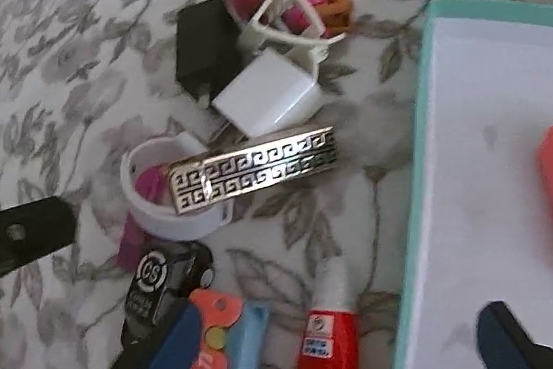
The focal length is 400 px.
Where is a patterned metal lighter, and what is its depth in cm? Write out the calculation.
Pixel: (301, 151)
Opposite edges: (246, 142), (260, 188)
Apparent span = √((260 − 246)² + (188 − 142)²) = 48 px
Real span ≈ 2.1 cm
Depth = focal length × real span / apparent span = 400 × 2.1 / 48 = 17.5 cm
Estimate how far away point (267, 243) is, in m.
0.190
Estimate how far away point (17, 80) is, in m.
0.302
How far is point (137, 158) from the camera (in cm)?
18.9
